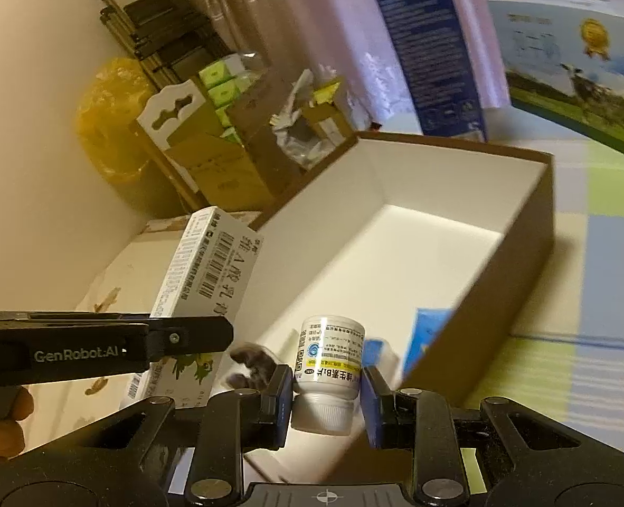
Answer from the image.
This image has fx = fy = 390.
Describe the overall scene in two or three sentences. A gripper holds a small white bottle with its cap pointing down, in front of an open box with a white interior and brown edges. To the left, another black gripper arm holds a white carton with printed text. The table has a checked covering, and a yellow plastic bag, cardboard boxes and a light curtain are in the background.
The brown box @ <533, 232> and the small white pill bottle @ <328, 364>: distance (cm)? 25.4 centimeters
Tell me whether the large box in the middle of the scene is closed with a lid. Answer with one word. No
